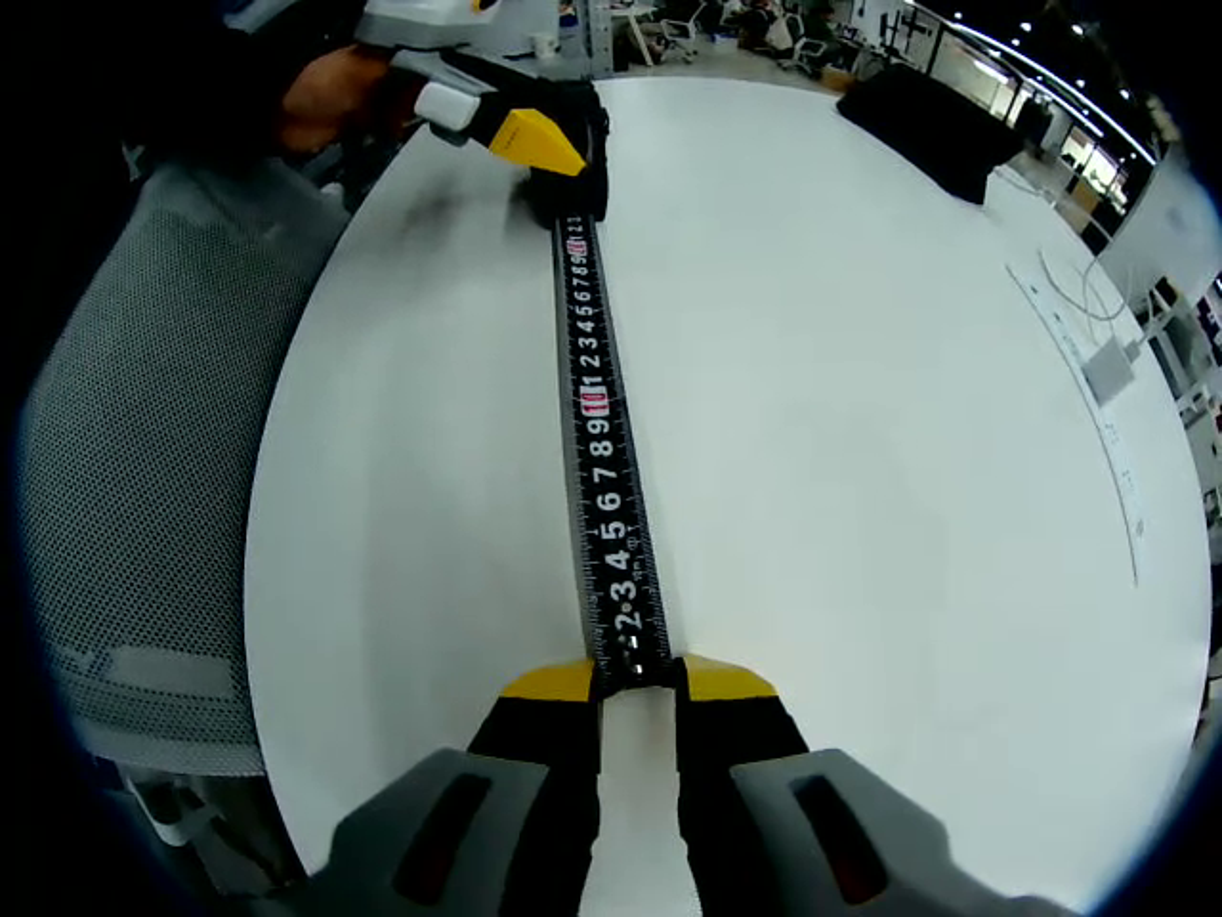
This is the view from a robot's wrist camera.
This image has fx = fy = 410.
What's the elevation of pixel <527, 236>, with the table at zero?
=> Its height is 0 mm.
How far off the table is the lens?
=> It's 141 mm up.
